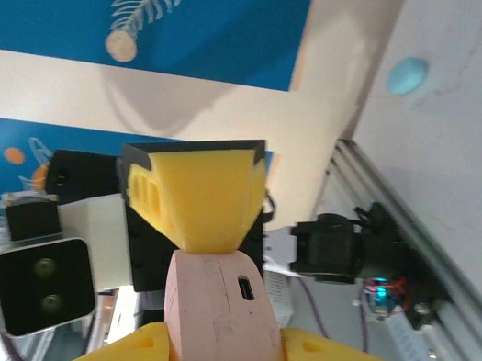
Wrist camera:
i wonder if the blue case at (409, 73) is wider than 10 cm nope
Quick one: depth of the blue case at (409, 73), in centimetres? Tell me briefly. I'd estimate 48.2 cm.
